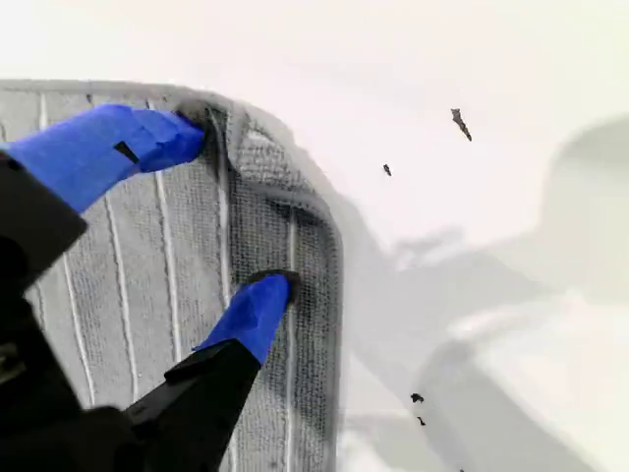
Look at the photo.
From the camera, how far is pixel (533, 294) (centimetres)?
Approximately 12.8 cm.
From the camera, how far is pixel (531, 114) (centimetres)?
Approximately 11.2 cm.
From the camera, how far is pixel (115, 82) (centimetres)?
Approximately 16.3 cm.
From the camera, how far is pixel (356, 378) (centimetres)?
Approximately 15.6 cm.
From the camera, how far is pixel (348, 141) (centimetres)?
Approximately 13.7 cm.
From the camera, how far is pixel (529, 117) (centimetres)?
Approximately 11.3 cm.
What is the distance between the camera and pixel (390, 372) (centimetres)?
Approximately 15.2 cm.
